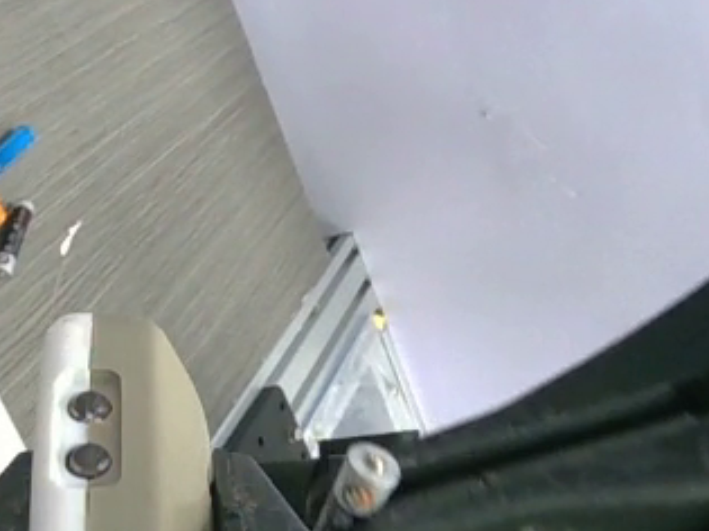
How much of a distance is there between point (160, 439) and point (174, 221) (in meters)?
0.483

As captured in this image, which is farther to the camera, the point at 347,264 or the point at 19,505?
the point at 347,264

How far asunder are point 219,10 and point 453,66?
0.169 m

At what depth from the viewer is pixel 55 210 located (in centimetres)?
47.9

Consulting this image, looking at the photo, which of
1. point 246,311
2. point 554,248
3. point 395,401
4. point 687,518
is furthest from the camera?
point 395,401

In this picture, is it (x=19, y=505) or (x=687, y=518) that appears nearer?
(x=19, y=505)

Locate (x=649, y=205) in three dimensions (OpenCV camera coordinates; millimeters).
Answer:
(199, -39, 744)

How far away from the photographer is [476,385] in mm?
838

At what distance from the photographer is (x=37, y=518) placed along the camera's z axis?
0.100m

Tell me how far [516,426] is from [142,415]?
0.108m

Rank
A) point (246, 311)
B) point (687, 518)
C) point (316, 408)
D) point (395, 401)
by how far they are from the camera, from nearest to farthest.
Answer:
1. point (687, 518)
2. point (246, 311)
3. point (316, 408)
4. point (395, 401)

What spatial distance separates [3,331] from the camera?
16.78 inches

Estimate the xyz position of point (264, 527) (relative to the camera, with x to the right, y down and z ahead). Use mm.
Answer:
(-10, 29, 107)

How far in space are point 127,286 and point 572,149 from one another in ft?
1.167

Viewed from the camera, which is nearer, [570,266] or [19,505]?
[19,505]

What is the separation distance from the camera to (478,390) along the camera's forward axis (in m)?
0.841

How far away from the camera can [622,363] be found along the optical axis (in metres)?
0.213

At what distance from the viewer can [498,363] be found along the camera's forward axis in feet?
2.710

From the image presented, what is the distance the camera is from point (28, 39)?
0.486m

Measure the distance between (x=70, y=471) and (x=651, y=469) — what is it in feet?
0.417

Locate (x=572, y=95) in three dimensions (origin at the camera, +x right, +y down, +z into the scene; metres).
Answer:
(0.142, -0.114, 0.720)

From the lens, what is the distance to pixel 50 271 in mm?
467

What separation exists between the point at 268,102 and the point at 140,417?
638mm
